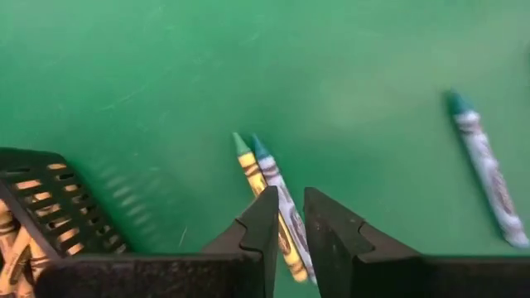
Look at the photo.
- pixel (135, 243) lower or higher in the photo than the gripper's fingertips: lower
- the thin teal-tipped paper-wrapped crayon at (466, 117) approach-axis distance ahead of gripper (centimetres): 4
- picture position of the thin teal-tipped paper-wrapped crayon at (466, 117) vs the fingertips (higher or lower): higher
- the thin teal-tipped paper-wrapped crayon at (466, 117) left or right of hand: right
